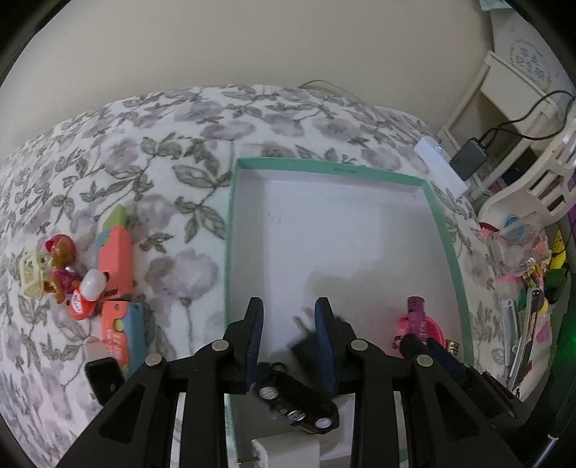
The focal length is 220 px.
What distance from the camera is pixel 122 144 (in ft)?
0.740

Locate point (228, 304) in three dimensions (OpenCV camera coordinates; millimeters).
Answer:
(-45, 43, 160)

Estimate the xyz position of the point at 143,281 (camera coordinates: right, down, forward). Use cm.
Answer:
(-12.7, 3.0, 16.5)

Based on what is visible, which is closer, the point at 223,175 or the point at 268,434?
the point at 268,434

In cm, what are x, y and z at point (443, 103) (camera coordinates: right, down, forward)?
(38.2, -35.2, 35.0)

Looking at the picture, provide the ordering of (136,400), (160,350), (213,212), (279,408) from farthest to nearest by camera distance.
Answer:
(213,212) > (160,350) > (279,408) > (136,400)

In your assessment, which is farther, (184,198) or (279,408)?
(184,198)

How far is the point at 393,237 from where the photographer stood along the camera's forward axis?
0.713 feet

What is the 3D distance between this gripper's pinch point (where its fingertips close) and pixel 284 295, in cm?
4.7

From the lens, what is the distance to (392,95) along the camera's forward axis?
1.182 ft

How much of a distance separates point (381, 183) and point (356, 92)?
10.99 inches

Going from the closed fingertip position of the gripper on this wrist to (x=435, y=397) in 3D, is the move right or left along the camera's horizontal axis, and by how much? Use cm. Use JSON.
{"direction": "right", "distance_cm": 4.7}

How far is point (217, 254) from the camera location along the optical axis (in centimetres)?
18.6

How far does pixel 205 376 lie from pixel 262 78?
456 mm

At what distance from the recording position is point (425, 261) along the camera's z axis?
0.212 metres

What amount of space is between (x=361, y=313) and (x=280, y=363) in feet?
0.265

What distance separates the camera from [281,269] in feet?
0.611

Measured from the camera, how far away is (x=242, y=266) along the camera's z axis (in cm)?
18.3

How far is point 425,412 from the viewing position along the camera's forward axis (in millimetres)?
42

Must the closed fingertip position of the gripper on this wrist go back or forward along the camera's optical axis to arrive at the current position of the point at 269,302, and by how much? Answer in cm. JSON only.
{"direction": "forward", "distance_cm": 4.3}

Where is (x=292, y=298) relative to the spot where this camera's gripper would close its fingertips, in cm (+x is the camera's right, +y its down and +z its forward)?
(0.5, 0.6, 4.7)

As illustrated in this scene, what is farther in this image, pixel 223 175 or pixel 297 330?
pixel 223 175

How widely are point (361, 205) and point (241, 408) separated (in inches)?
8.80

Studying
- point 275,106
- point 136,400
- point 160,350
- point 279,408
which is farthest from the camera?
point 275,106

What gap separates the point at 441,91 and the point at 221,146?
511mm

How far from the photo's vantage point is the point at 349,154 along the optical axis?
0.266 meters
